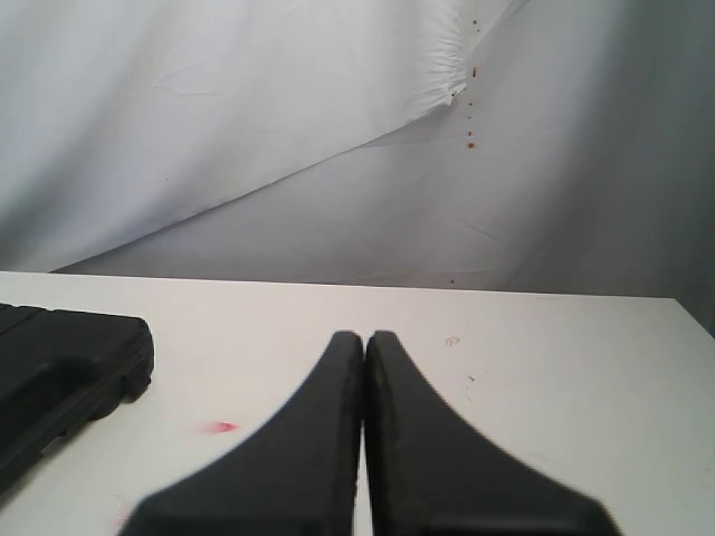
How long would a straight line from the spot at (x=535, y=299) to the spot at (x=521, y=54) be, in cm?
Roughly 40.9 centimeters

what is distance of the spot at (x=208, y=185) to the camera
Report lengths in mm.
Roughly 979 millimeters

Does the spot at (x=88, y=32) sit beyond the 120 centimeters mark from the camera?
No

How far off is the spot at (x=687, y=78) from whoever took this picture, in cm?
Roughly 85.5 centimeters

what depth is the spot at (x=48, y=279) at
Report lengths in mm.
Roughly 738 millimeters

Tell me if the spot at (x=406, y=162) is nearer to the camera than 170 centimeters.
Yes

